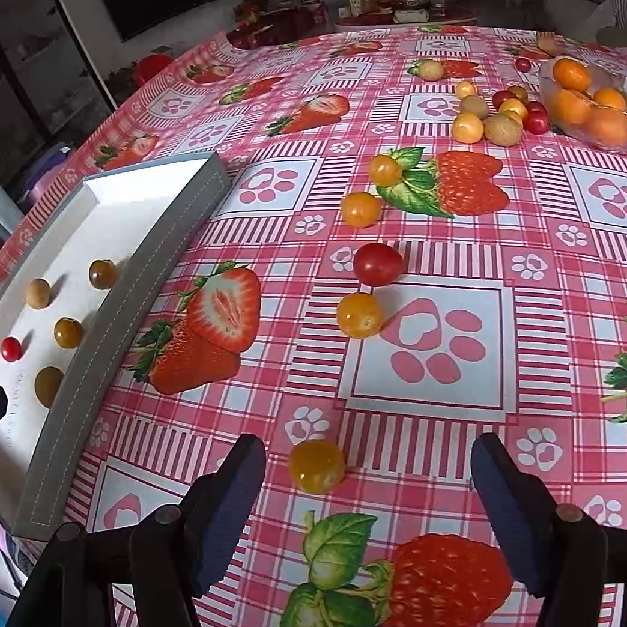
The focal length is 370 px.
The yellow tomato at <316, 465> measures 2.2 cm across.
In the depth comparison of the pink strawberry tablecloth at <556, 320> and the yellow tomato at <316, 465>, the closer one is the yellow tomato.
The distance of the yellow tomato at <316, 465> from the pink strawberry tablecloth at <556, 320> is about 12.5 cm.
